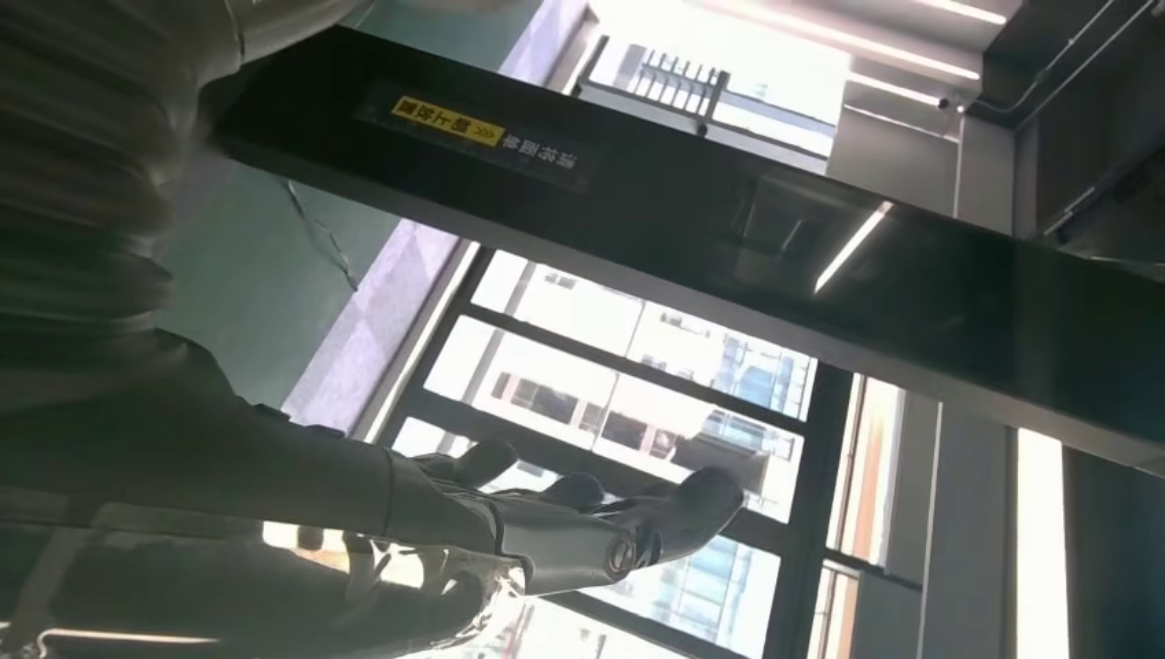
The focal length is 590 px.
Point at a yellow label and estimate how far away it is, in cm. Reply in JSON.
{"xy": [422, 113], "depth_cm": 48.7}
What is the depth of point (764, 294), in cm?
43.2
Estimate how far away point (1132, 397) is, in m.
0.413
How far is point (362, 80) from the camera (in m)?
0.498
